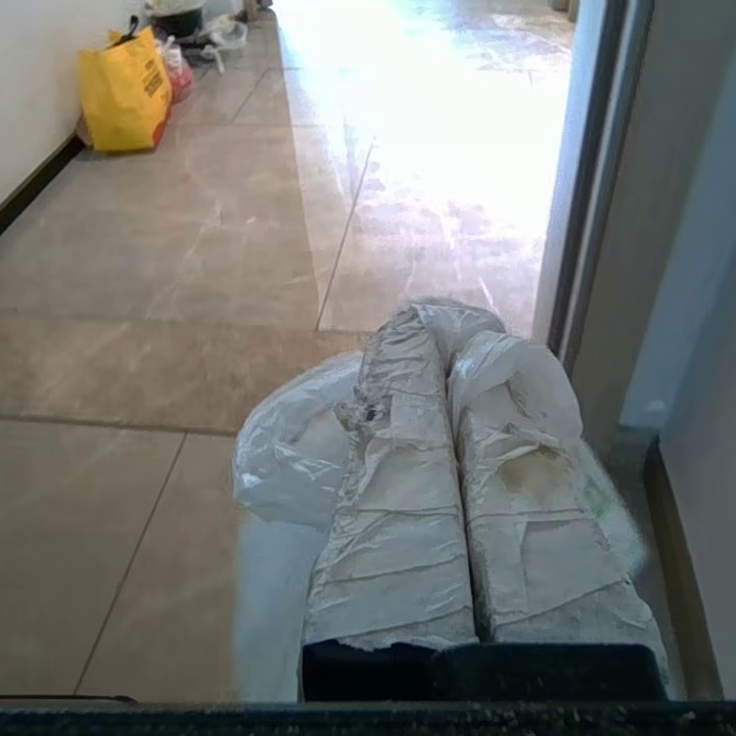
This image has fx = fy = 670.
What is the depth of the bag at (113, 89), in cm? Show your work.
Real size ≈ 22.7 cm
Endpoints: (80, 99), (164, 76)
Size in pixels = √((164 - 80)² + (99 - 76)²) = 87 px
Distance = focal length × real size / size in pixels = 670 × 22.7 / 87 = 174.8 cm
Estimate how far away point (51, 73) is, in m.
1.625
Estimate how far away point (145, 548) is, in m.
0.896
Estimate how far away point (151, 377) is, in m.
1.132
